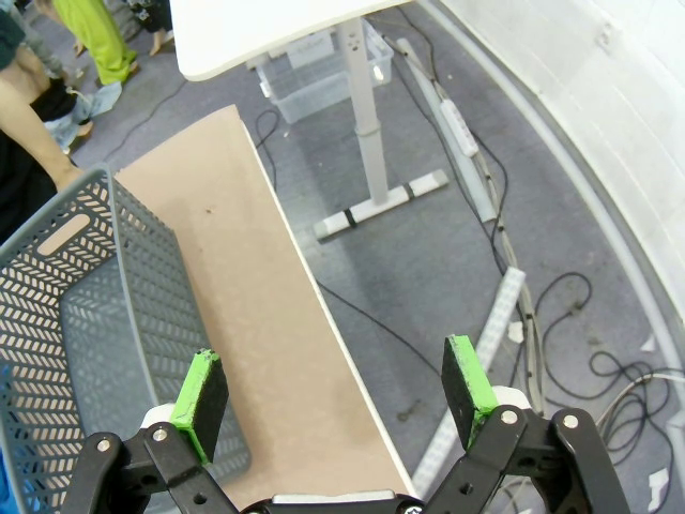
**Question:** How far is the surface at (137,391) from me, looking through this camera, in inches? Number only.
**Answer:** 13.9

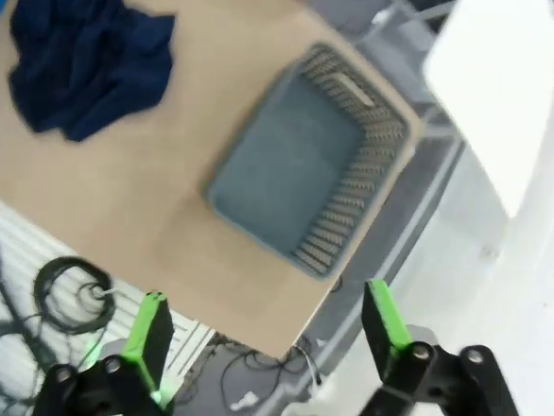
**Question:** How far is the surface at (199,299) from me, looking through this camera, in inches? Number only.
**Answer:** 22.1

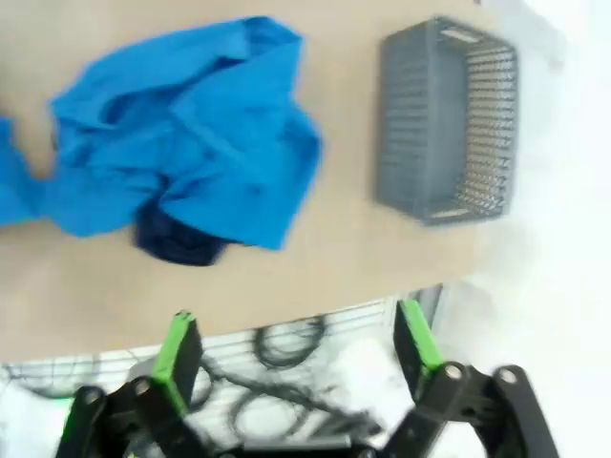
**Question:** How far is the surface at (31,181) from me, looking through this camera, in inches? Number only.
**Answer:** 12.7

